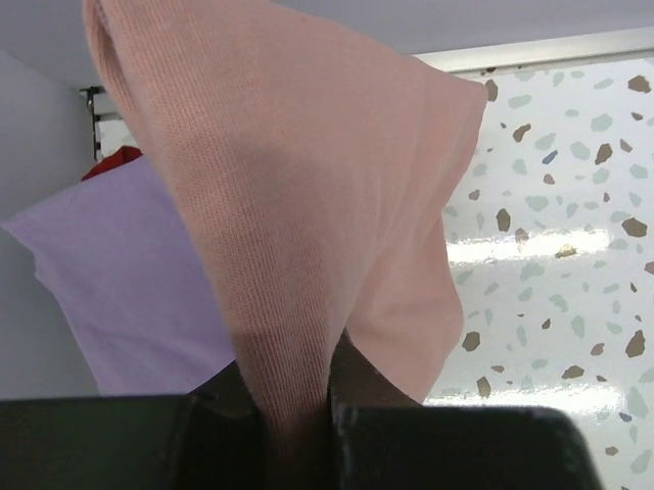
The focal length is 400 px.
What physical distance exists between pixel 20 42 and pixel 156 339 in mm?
257

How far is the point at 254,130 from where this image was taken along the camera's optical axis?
0.247 ft

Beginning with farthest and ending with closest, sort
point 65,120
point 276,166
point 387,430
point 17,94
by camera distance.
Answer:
point 65,120
point 17,94
point 276,166
point 387,430

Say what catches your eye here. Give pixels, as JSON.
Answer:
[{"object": "red scrap", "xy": [114, 163]}]

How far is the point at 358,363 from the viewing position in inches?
3.56

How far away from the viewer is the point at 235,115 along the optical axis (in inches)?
2.87

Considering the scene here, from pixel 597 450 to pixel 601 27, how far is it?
14.49 inches

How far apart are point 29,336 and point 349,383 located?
352 mm

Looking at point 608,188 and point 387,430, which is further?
point 608,188

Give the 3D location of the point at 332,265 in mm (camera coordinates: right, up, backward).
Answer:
(0, -4, -90)

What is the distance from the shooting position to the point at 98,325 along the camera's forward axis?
0.305m

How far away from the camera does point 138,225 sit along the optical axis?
298mm

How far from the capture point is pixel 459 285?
35.9 centimetres

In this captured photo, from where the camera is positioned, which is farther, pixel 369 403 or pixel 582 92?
pixel 582 92

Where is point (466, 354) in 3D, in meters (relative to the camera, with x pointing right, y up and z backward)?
(0.119, -0.096, -0.356)

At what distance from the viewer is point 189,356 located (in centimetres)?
30.1

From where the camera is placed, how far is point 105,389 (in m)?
0.307

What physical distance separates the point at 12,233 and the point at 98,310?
8.2 centimetres
